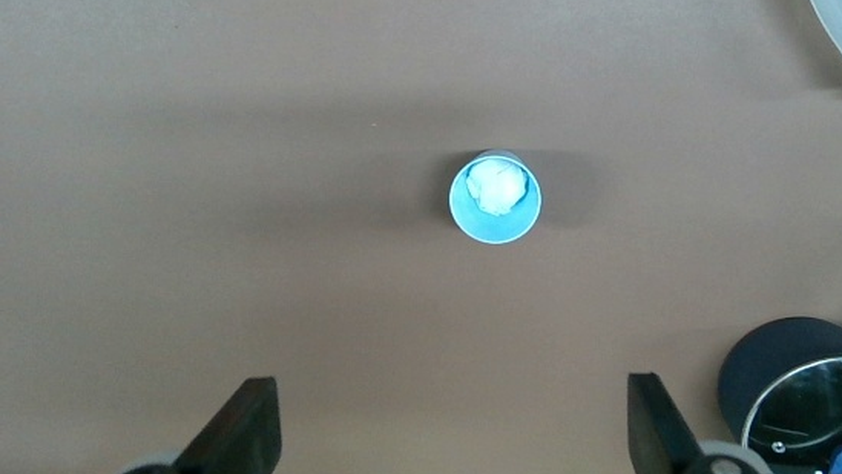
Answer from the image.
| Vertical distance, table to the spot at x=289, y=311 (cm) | 0 |
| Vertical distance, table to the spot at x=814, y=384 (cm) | 5 |
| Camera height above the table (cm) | 56 |
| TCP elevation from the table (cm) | 42 |
